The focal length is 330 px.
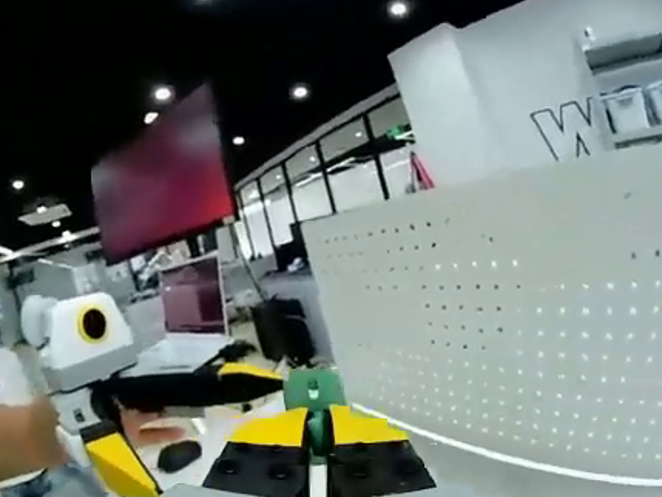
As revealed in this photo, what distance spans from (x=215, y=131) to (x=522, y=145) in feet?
8.096

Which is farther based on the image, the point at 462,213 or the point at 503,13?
the point at 503,13

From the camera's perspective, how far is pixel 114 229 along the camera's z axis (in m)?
0.851

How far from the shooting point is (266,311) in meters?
2.720

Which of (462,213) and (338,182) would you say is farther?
(338,182)

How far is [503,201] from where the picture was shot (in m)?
0.292

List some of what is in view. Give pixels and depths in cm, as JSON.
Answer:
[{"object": "white pegboard", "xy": [559, 338], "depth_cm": 26.7}]

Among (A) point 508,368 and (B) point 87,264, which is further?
(B) point 87,264

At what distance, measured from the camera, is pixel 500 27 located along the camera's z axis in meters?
2.003

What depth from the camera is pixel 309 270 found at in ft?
8.888

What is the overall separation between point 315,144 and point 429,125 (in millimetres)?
2603

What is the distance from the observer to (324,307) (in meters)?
0.591

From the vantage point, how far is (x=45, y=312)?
0.163m

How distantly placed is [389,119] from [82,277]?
218.12 inches

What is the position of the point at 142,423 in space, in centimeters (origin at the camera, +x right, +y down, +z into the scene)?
(-15.0, 14.0, 20.2)

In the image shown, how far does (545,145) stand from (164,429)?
109.73 inches

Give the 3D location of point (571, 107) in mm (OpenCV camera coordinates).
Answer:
(1839, -1082, 1808)

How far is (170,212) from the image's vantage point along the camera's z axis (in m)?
0.755
